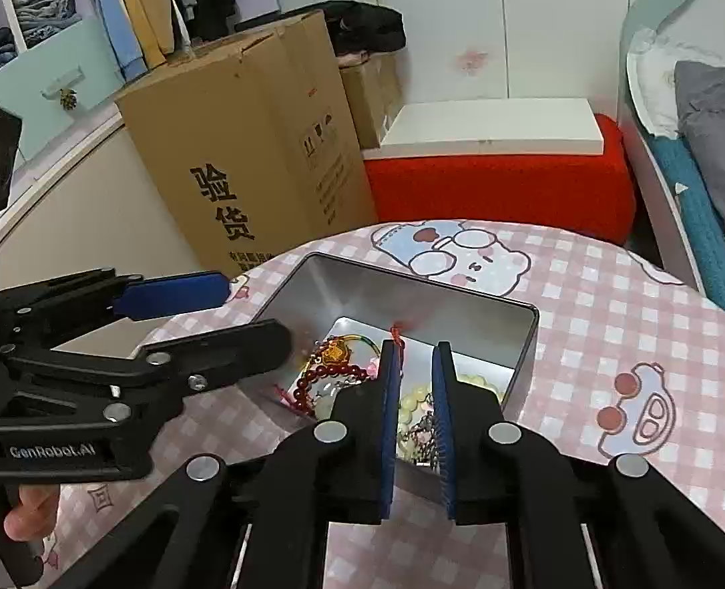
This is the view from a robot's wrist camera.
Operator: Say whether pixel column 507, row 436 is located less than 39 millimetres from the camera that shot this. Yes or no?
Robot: No.
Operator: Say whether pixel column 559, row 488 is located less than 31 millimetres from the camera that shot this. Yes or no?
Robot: No.
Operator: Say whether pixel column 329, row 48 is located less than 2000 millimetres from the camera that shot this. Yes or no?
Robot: Yes.
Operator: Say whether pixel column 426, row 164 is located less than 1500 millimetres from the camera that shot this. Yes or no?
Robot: Yes.
